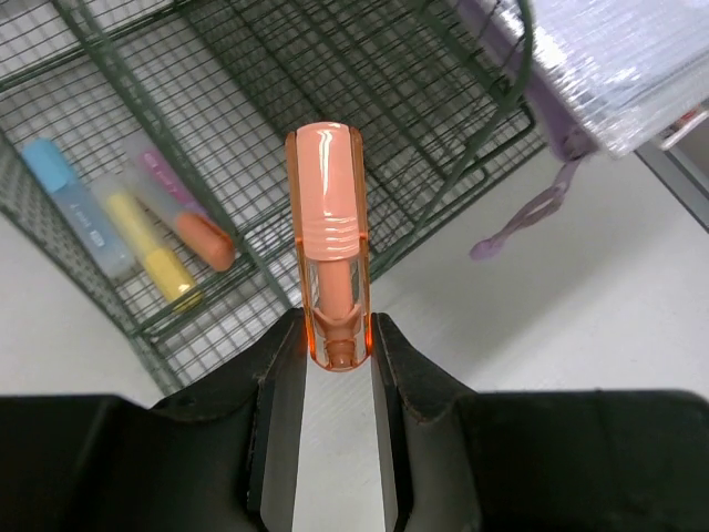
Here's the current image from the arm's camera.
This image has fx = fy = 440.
### Given that the blue highlighter @ (72,205) won't move, must the orange highlighter @ (325,222) go left or right to reach it?
Left

### Based on the photo, is the orange highlighter @ (325,222) too wide to grip with fingers that open to 1 centimetre? Yes or no?
Yes

### Is the blue highlighter @ (72,205) over 1 centimetre wide? Yes or no?
Yes

### To reach where the orange highlighter @ (325,222) sits, must the blue highlighter @ (72,205) move closer to the camera or farther from the camera?
Closer

